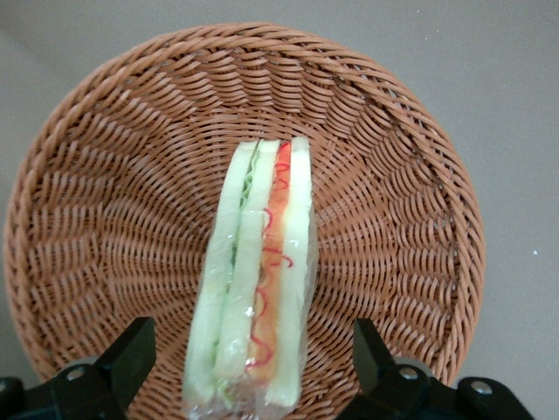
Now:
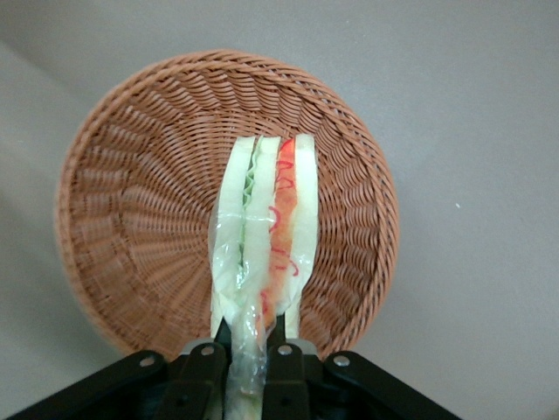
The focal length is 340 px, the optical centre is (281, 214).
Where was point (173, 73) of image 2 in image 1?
[193, 48]
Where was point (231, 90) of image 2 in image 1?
[268, 82]
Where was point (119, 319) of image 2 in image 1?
hidden
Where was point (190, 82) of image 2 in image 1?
[214, 65]
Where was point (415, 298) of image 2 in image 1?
[472, 366]
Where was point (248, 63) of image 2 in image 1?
[299, 45]
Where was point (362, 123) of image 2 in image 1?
[447, 140]
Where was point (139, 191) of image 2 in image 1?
[127, 205]
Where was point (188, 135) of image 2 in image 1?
[201, 137]
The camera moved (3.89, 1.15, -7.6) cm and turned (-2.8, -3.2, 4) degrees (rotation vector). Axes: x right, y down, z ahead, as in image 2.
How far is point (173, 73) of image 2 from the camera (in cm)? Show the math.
In image 1: (193, 48)
Lens distortion: small
Corrected for the turn = (193, 48) rotated by (2.8, 3.2, -4) degrees = (199, 35)
Parallax in y = 35 − 73 = -38 px
Pixels from centre = 35 − 214 = -179 px
Depth = (focal length × move down − pixels from centre × move ahead) / parallax = (340 × 1.15 − (-179) × (-7.6)) / (-38) = (391 − 1360.4) / (-38) = -969.4 / (-38) = 25.5 cm
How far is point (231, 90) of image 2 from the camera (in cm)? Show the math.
In image 1: (268, 82)
Lens distortion: small
Corrected for the turn = (268, 82) rotated by (2.8, 3.2, -4) degrees = (277, 63)
Parallax in x = 277 − 231 = 46 px
Pixels from centre = 277 − 281 = -4 px
Depth = (focal length × move right − pixels from centre × move ahead) / parallax = (340 × 3.89 − (-4) × (-7.6)) / 46 = (1322.6 − 30.4) / 46 = 1292.2 / 46 = 28.1 cm
